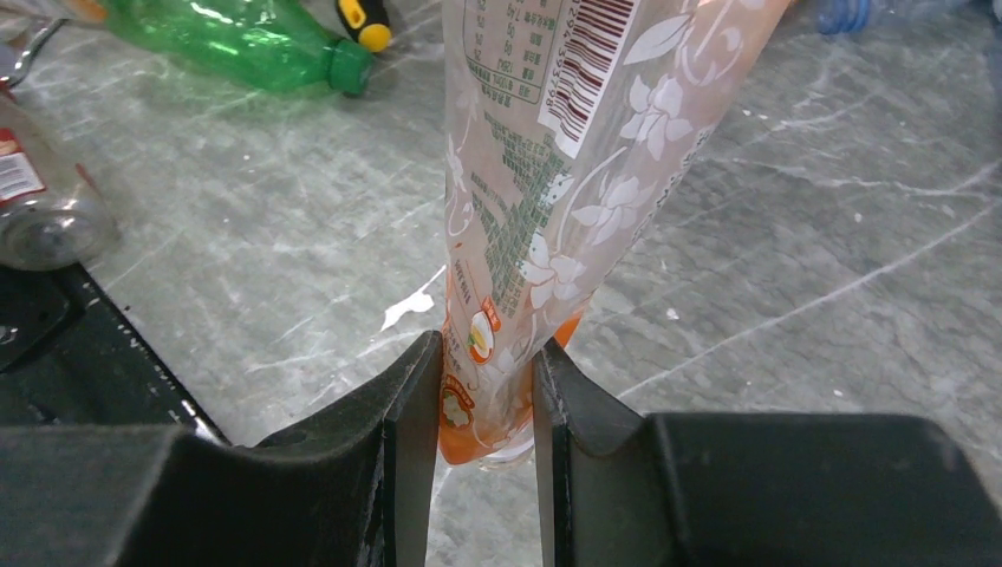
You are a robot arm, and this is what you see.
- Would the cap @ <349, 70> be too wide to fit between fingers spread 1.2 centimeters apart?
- Yes.
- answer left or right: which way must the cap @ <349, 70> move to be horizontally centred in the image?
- Right.
